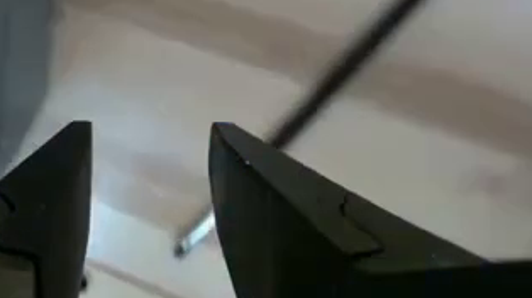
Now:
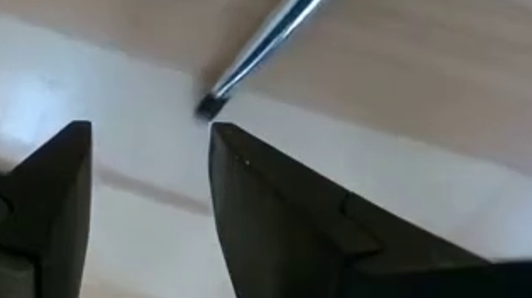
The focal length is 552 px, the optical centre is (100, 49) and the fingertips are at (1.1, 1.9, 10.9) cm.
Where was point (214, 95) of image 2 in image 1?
[183, 247]
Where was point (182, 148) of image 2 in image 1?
[168, 271]
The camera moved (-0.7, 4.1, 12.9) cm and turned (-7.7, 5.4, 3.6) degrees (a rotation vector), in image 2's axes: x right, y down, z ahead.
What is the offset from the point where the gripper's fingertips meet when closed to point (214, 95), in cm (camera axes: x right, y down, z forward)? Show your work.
Match in image 1: (183, 247)
Lens distortion: small
With the camera's turn undone = (183, 247) rotated by (7.7, -5.4, -3.6) degrees = (138, 161)
Shift in x = 138 - 214 = -76 px
Pixels from centre = 138 - 100 = 38 px
Depth = (focal length * move right - pixels from centre * move ahead) / shift = (552 * (-0.7) - 38 * 12.9) / (-76) = (-386.4 - 490.2) / (-76) = -876.6 / (-76) = 11.5 cm
Right of the camera = (x - centre x) * depth / focal length = (214 - 100) * 11.5 / 552 = 2.4 cm
Down from the camera = (y - centre y) * depth / focal length = (95 - 49) * 11.5 / 552 = 1.0 cm
From the fingertips = (right, down, depth) - fingertips = (2.4, 1.0, 11.5) - (1.1, 1.9, 10.9) = (1.3, -0.9, 0.6) cm
If I closed now, would that point be between the fingertips? maybe
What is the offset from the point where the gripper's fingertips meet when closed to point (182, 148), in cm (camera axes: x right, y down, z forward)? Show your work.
Match in image 1: (168, 271)
Lens distortion: small
With the camera's turn undone = (168, 271) rotated by (7.7, -5.4, -3.6) degrees = (125, 185)
Shift in x = 125 - 182 = -57 px
Pixels from centre = 125 - 100 = 25 px
Depth = (focal length * move right - pixels from centre * move ahead) / shift = (552 * (-0.7) - 25 * 12.9) / (-57) = (-386.4 - 322.5) / (-57) = -708.9 / (-57) = 12.4 cm
Right of the camera = (x - centre x) * depth / focal length = (182 - 100) * 12.4 / 552 = 1.8 cm
Down from the camera = (y - centre y) * depth / focal length = (148 - 49) * 12.4 / 552 = 2.2 cm
From the fingertips = (right, down, depth) - fingertips = (1.8, 2.2, 12.4) - (1.1, 1.9, 10.9) = (0.7, 0.3, 1.5) cm
If I closed now, would that point be between the fingertips? maybe
